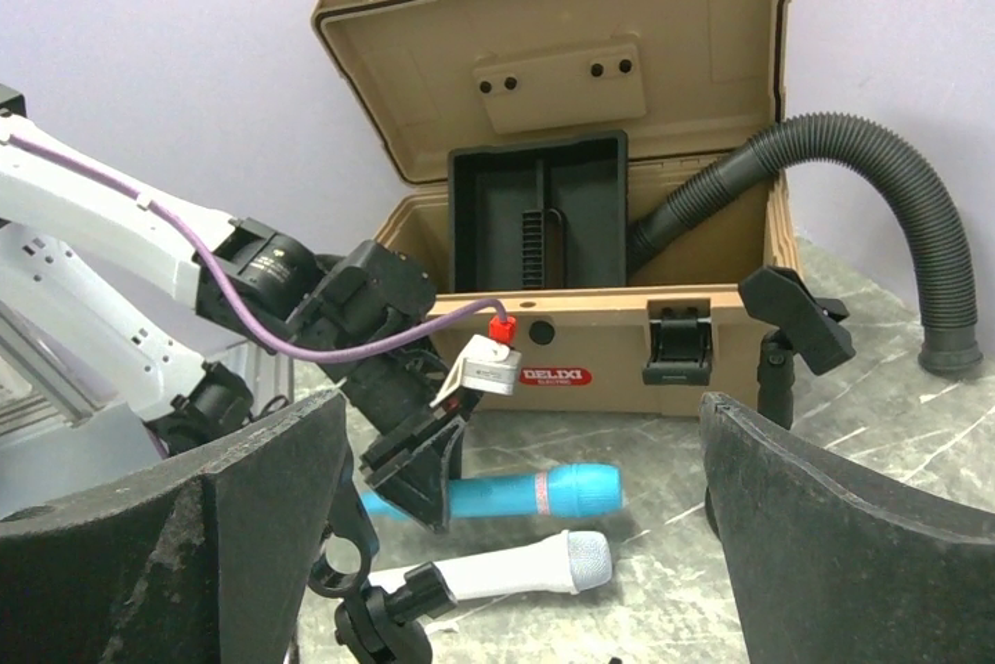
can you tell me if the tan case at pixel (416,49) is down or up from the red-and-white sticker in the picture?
up
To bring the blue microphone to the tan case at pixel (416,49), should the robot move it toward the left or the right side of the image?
left
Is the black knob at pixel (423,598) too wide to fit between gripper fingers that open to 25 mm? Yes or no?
no
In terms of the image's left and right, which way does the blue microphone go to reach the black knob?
left
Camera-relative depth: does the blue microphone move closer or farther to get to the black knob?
closer
